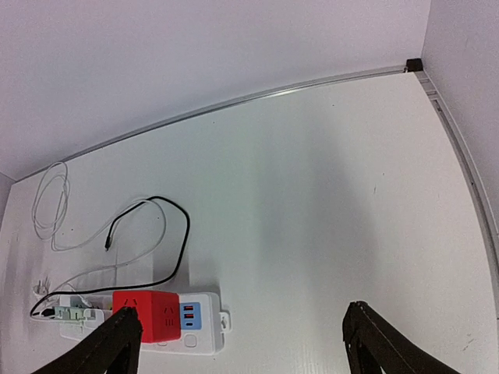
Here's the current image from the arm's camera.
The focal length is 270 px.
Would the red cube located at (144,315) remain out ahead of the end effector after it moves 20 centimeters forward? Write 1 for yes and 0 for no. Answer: 0
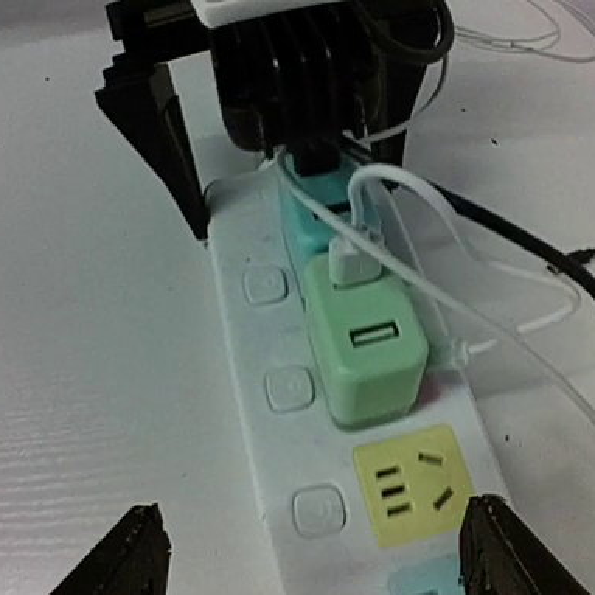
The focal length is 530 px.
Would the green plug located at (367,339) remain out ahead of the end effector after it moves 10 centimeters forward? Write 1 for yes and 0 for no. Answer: 0
